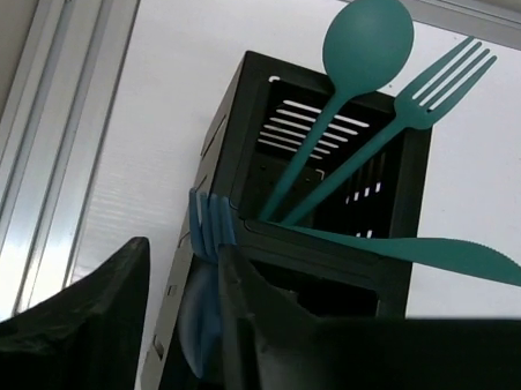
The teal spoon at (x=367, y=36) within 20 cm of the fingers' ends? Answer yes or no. Yes.
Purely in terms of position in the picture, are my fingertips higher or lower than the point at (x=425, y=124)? In the picture, the fingertips appear lower than the point at (x=425, y=124).
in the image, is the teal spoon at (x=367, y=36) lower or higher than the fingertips In the image, the teal spoon at (x=367, y=36) appears higher than the fingertips.
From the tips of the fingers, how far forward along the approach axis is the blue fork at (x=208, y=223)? Estimated 2.1 cm.
